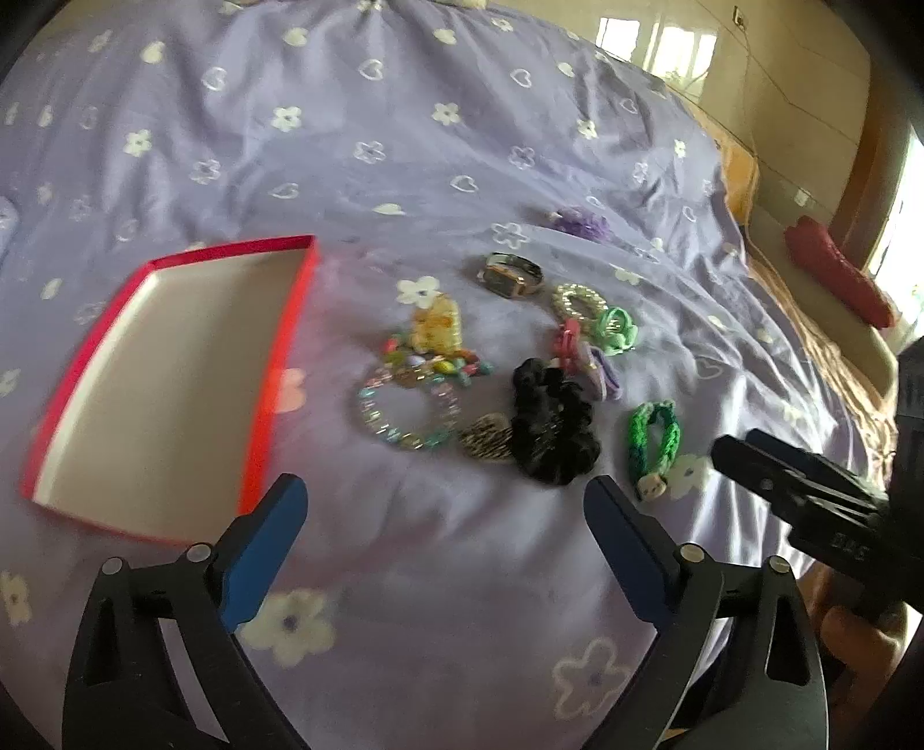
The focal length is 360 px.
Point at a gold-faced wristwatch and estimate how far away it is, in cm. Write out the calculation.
Position in the image: (511, 274)
Edges: (484, 263), (538, 290)
Size in the image = √((538 - 484)² + (290 - 263)²) = 60 px
Physical size ≈ 5.5 cm
Depth = focal length × physical size / size in the image = 360 × 5.5 / 60 = 33.0 cm
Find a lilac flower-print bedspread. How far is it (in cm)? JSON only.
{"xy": [405, 145], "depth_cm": 44.4}
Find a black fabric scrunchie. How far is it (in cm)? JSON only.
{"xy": [552, 424], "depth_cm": 20.3}
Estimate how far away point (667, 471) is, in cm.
19.6
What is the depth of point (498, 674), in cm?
11.2
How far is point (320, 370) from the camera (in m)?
0.231
